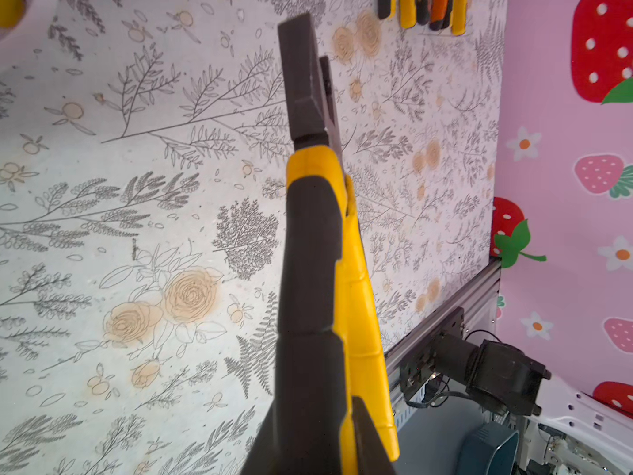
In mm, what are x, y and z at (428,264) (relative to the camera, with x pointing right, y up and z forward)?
(164, -38, 428)

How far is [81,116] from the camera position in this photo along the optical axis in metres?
0.161

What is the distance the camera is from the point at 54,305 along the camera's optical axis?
16.6cm

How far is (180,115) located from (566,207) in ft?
2.118

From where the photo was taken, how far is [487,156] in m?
0.511

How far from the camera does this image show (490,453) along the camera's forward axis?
1.961 ft

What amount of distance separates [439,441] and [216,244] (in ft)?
1.859

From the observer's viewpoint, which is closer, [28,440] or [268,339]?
[28,440]

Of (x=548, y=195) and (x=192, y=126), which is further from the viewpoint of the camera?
(x=548, y=195)

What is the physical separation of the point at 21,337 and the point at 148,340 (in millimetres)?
60

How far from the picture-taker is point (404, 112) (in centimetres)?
33.5

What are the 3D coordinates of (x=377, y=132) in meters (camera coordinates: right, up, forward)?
(0.064, 0.104, 0.310)

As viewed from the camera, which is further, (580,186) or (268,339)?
(580,186)

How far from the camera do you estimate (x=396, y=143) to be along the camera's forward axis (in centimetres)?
33.5

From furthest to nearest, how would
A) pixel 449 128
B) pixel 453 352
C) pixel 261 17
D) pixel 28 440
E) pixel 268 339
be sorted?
1. pixel 453 352
2. pixel 449 128
3. pixel 268 339
4. pixel 261 17
5. pixel 28 440

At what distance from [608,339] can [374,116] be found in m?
0.602

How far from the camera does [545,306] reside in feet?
1.941

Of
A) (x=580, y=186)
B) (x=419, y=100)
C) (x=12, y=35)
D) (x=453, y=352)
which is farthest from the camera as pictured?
(x=580, y=186)

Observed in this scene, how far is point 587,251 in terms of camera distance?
0.522 metres

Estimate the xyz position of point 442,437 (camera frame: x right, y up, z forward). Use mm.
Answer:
(238, -353, 549)

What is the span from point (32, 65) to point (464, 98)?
460mm

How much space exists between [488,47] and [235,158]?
457mm

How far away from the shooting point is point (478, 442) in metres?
0.620
